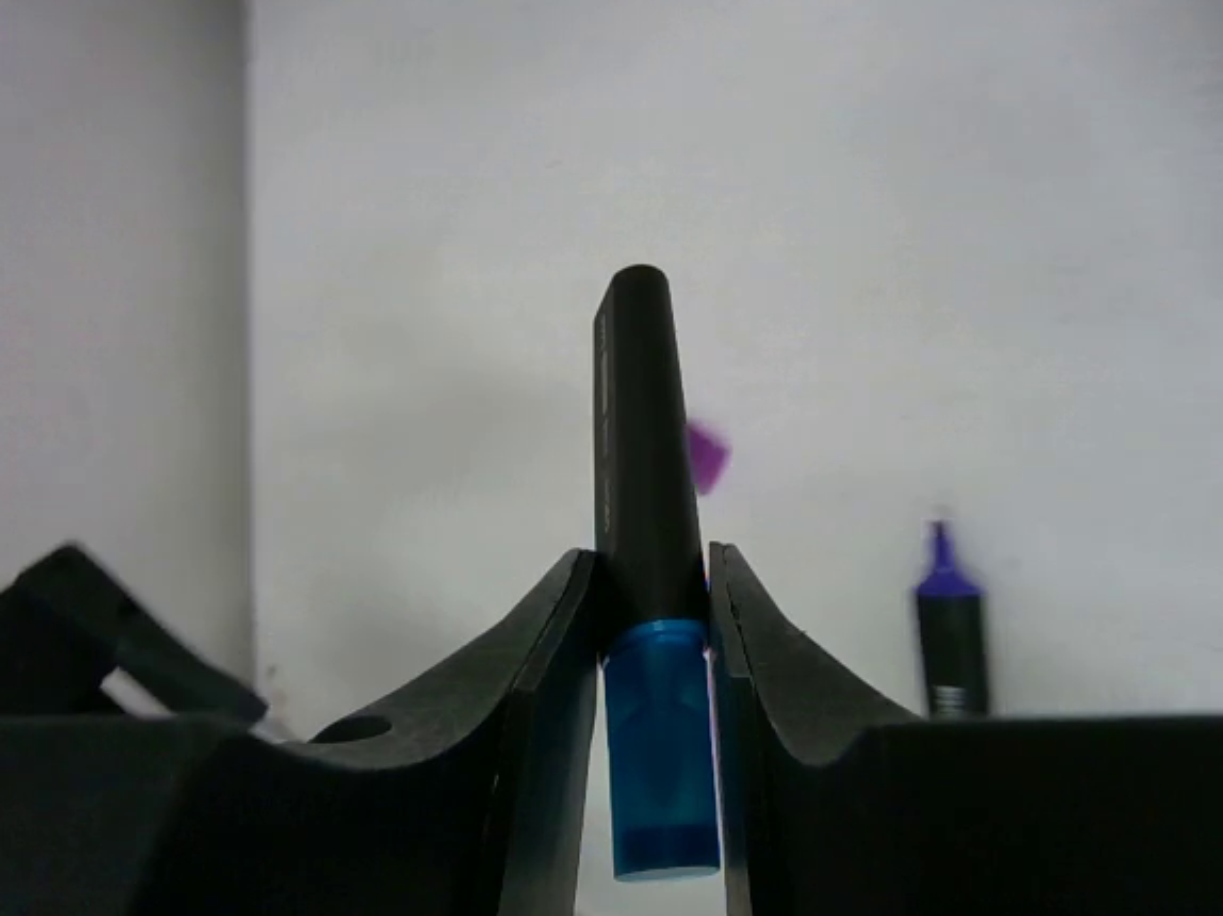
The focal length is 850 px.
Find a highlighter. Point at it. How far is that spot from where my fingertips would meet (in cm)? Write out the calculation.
Where the fingertips would meet: pixel (656, 564), depth ~ 14.9 cm
Highlighter: pixel (665, 831), depth ~ 11.6 cm
Forward = object depth - fingertip depth = 11.6 - 14.9 = -3.3 cm
Right of the fingertips ~ 0.2 cm
Down from the fingertips ~ 3.3 cm
Distance = sqrt(forward**2 + right**2 + down**2) = sqrt((-3.3)**2 + 0.2**2 + 3.3**2) = 4.7 cm
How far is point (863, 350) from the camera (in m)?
0.347
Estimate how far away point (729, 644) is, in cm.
9.8
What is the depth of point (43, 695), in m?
0.306
